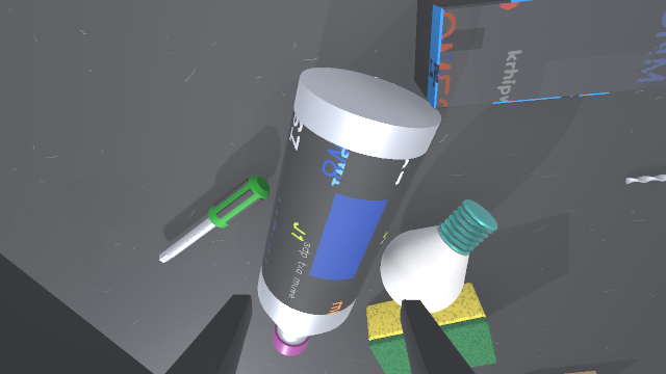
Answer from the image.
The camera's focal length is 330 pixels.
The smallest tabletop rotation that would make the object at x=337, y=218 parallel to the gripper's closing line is 77°.
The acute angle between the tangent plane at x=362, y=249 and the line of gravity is 62°.
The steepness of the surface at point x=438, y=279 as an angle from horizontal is 34°.
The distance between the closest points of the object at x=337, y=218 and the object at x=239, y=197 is 11 millimetres.
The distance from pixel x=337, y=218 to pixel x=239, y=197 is 86 millimetres.
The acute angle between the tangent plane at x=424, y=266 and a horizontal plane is 51°.
